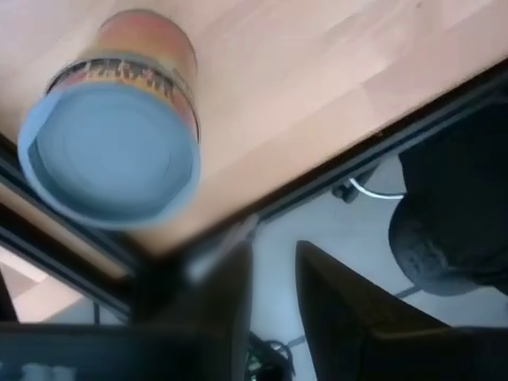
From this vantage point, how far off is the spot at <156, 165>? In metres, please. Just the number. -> 0.138
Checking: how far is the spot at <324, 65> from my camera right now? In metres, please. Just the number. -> 0.255
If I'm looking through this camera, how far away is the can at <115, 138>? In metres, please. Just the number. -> 0.128
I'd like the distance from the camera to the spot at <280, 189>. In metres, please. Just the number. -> 0.325
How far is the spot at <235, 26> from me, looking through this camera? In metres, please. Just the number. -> 0.227
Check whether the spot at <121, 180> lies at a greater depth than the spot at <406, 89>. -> No
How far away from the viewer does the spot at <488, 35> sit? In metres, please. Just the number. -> 0.262
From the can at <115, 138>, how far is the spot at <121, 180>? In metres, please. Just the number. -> 0.020
